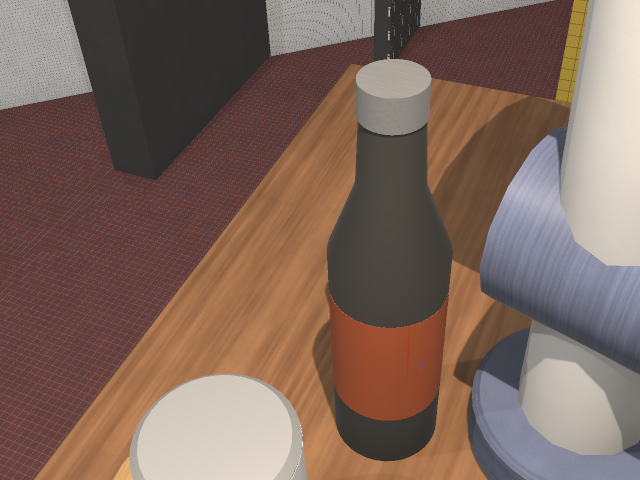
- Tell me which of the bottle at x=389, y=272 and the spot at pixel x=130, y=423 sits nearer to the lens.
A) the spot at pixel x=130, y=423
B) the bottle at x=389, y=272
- B
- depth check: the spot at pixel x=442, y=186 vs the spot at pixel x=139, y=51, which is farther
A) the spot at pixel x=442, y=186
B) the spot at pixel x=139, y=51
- B
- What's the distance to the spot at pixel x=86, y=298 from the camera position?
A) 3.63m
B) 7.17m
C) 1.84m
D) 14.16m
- C
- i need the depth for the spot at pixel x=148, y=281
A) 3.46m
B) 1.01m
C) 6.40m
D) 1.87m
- D
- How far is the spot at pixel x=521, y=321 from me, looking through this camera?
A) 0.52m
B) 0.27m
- A
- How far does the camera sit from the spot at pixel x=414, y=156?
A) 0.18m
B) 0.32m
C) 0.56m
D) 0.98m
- B
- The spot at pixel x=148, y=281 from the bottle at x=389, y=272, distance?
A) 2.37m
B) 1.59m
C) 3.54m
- B
